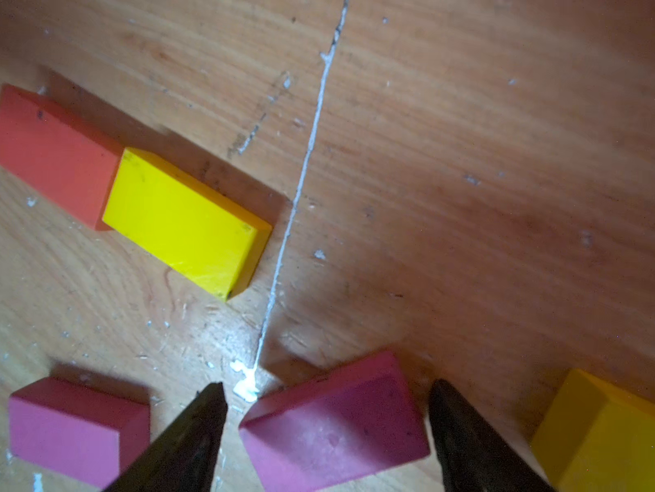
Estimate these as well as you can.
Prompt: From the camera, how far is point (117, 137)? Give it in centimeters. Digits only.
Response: 12.0

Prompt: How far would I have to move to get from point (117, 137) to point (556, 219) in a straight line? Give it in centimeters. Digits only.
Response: 17.1

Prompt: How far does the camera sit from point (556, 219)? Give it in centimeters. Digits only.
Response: 8.6

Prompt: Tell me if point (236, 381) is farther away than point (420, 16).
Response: Yes.

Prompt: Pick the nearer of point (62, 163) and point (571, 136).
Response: point (571, 136)

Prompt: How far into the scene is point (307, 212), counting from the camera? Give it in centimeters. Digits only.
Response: 10.4

